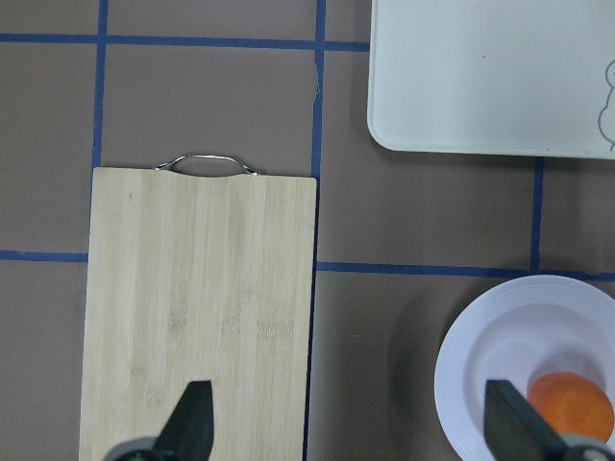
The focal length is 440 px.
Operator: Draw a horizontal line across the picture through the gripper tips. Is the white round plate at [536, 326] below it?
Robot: No.
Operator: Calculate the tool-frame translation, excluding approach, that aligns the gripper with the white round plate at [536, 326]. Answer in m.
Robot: 0.227 m to the right, 0.075 m down.
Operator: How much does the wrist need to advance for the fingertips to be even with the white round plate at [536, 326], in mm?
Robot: Approx. 303 mm.
